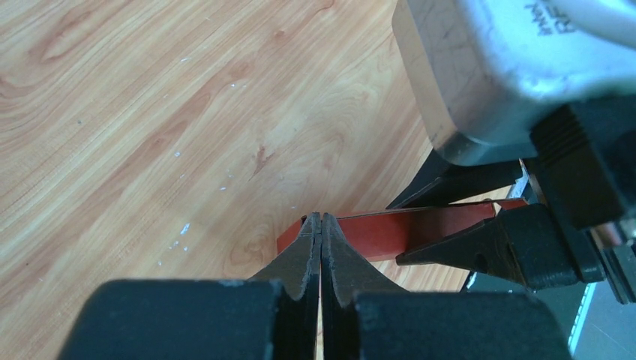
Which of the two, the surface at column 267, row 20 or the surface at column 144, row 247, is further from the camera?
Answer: the surface at column 267, row 20
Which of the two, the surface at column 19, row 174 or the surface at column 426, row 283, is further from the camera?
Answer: the surface at column 426, row 283
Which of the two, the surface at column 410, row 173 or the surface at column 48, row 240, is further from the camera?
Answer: the surface at column 410, row 173
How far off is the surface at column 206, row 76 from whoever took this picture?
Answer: approx. 249 mm
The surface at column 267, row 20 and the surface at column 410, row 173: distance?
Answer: approx. 181 mm
